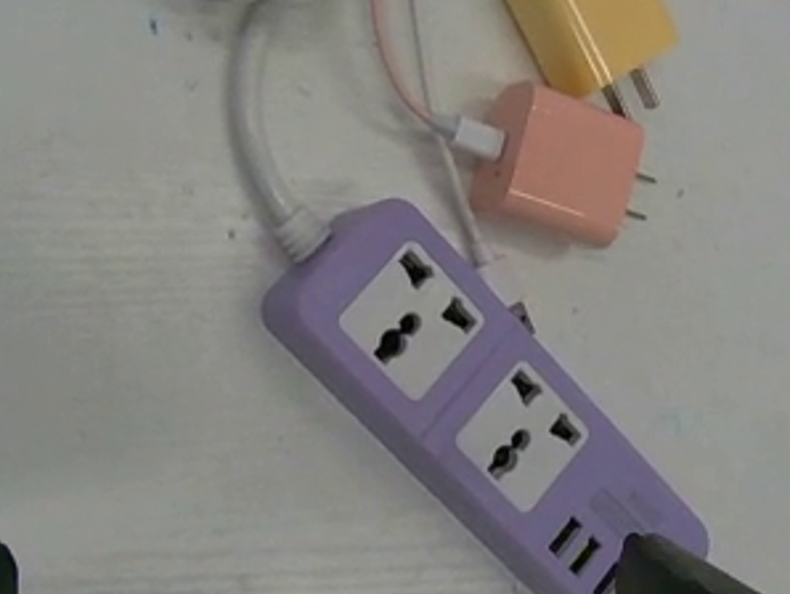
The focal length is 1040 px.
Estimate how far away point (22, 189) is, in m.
0.284
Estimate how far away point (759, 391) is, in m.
0.379
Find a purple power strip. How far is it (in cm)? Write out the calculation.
Location: (391, 316)
Edge pixels: (424, 483), (550, 357)
Span in pixels = sqrt((550 - 424)**2 + (483 - 357)**2) = 178 px
Real span ~ 5.3 cm
Distance from the camera = focal length * real span / span in pixels = 1040 * 5.3 / 178 = 31.0 cm
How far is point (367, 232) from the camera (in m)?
0.290
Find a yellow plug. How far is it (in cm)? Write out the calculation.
Location: (589, 11)
Edge pixels: (539, 64), (665, 1)
Span in pixels = sqrt((665 - 539)**2 + (64 - 1)**2) = 141 px
Real span ~ 4.4 cm
Distance from the camera = focal length * real span / span in pixels = 1040 * 4.4 / 141 = 32.5 cm
